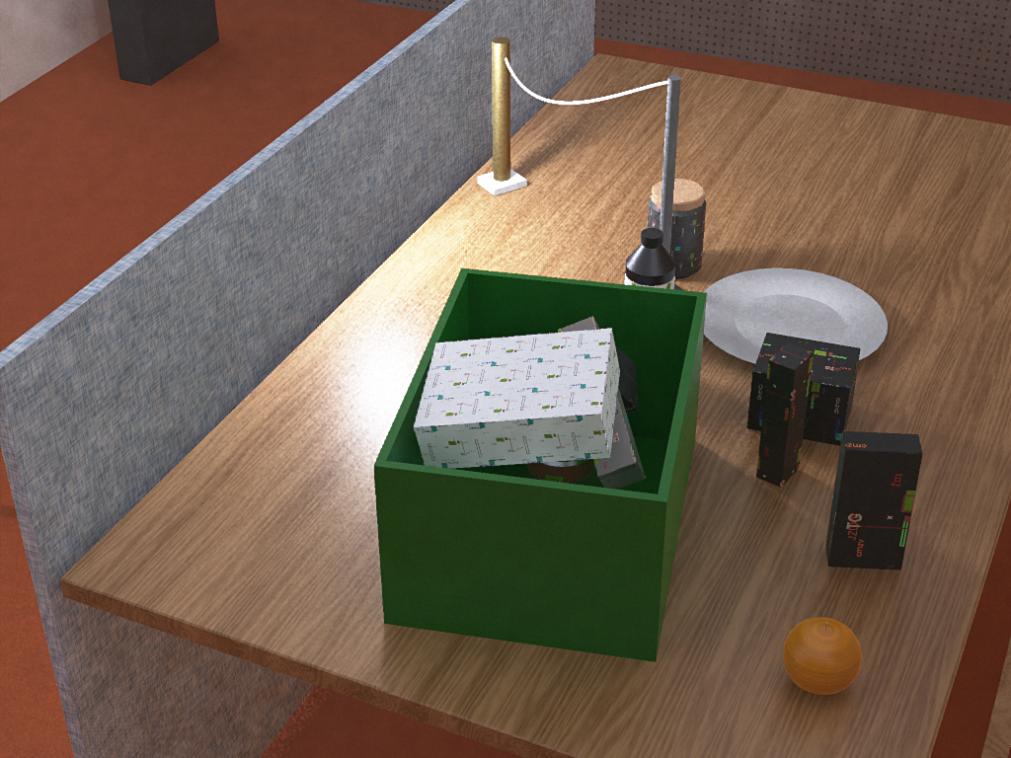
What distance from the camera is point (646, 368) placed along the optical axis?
1.94 m

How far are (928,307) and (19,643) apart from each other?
1557 millimetres

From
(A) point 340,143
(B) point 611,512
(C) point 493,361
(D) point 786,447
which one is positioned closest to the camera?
(B) point 611,512

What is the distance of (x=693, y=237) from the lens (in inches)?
89.96

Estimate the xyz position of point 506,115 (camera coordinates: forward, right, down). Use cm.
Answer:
(248.5, 0.2, -41.5)

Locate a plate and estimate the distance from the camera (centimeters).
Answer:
(790, 311), 224.2 centimeters

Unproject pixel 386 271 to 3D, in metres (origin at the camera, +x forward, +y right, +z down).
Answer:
(2.346, -0.177, -0.160)

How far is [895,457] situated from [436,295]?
811 mm

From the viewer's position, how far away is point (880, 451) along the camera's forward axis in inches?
67.07

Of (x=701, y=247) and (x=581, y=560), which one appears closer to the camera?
(x=581, y=560)

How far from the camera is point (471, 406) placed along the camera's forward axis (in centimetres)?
168.1

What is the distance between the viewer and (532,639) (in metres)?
1.70

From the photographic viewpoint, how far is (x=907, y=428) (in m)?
2.02

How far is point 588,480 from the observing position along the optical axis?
1.93 meters

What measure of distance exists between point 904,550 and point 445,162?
106.7 centimetres

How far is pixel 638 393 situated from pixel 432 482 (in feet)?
1.46

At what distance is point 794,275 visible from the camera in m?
2.31

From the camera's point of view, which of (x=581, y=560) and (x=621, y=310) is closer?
(x=581, y=560)
